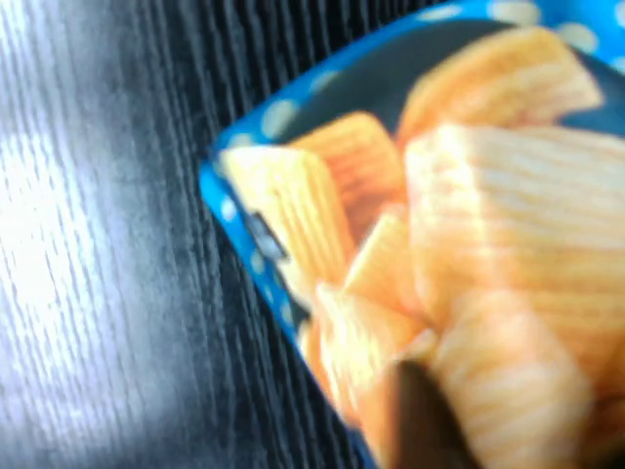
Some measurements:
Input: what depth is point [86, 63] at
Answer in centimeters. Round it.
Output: About 13 centimetres
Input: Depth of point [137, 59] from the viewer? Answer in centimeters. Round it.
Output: About 13 centimetres
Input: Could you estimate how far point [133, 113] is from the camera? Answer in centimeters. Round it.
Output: About 14 centimetres
